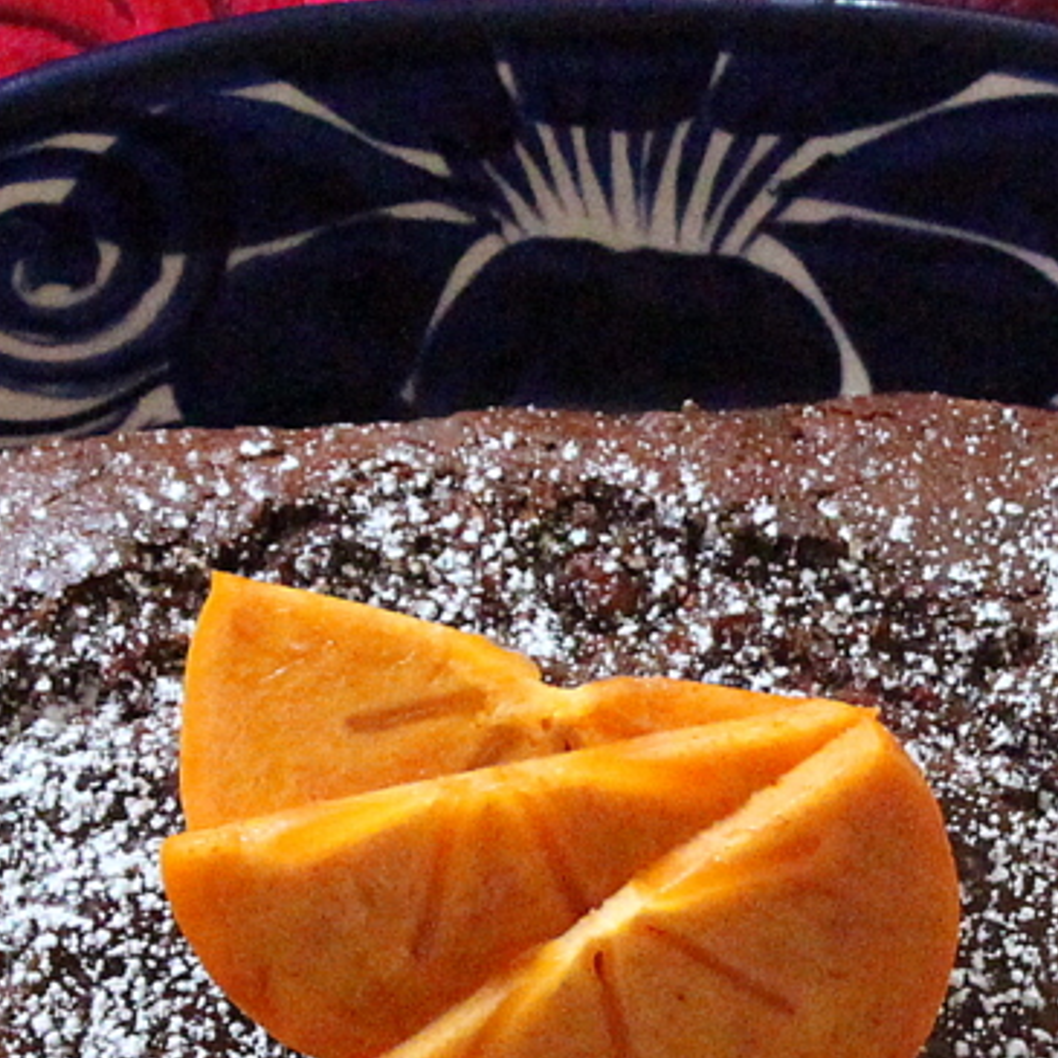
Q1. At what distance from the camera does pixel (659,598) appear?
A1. 15.3 in

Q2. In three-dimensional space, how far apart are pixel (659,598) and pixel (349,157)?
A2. 3.1 in

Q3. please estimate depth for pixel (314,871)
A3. 13.6 in

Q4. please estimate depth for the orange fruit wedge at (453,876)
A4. 13.5 in

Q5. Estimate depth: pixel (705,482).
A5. 15.5 in

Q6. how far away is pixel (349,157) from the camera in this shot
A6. 16.8 in

